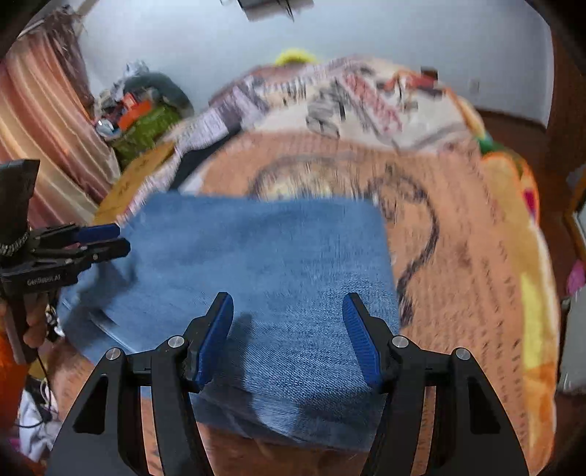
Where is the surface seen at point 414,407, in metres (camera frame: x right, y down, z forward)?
(0.036, 0.046, 0.043)

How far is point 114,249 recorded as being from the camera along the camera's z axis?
0.165 metres

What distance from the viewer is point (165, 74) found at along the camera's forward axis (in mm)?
1203

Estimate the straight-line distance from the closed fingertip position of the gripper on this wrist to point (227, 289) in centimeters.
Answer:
5.0

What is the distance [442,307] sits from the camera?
154 mm

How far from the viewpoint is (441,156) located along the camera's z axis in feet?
0.878

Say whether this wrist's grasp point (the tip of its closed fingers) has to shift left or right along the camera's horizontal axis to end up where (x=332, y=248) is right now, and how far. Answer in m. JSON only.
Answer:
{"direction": "right", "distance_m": 0.030}

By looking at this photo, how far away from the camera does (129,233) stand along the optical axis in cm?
24.1

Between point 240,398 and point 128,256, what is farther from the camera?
point 128,256

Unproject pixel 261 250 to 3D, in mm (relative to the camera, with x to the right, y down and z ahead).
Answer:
(-19, 6, 169)

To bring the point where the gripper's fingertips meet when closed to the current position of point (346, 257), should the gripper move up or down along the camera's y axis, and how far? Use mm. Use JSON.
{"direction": "up", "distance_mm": 27}

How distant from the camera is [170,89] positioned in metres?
1.243

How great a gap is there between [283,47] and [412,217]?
1.476 meters

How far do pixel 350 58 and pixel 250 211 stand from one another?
64.7 centimetres

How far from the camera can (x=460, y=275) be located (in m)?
0.168

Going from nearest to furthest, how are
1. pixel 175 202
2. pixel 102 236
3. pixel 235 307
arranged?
pixel 235 307 → pixel 102 236 → pixel 175 202

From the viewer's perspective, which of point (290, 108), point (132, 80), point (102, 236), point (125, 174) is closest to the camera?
point (102, 236)

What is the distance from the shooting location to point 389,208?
0.229 metres

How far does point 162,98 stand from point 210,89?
387 millimetres

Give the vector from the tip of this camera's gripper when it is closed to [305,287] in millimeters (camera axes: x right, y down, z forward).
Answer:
(11, -8, 13)

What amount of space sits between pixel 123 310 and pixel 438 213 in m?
0.338

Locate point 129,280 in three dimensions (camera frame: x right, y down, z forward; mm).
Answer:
(-155, 37, 183)

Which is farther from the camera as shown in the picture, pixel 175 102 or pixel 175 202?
pixel 175 102

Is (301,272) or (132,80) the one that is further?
(132,80)

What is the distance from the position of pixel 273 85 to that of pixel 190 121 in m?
0.648

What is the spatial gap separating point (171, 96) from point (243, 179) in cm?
165.7

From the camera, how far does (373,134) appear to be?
0.324m
